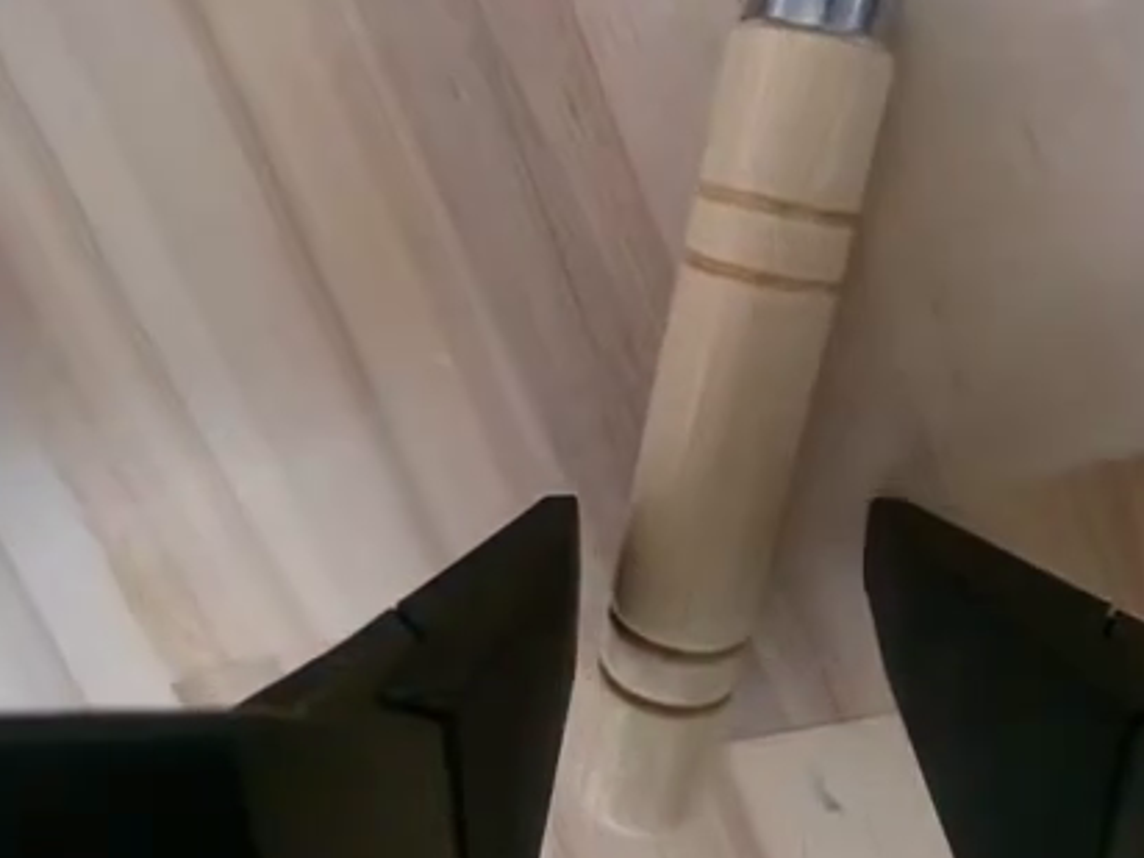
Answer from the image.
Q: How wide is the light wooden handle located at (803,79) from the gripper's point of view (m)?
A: 0.016 meters
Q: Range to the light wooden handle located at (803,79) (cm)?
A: 8.5 centimeters
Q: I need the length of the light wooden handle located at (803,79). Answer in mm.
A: 92 millimeters
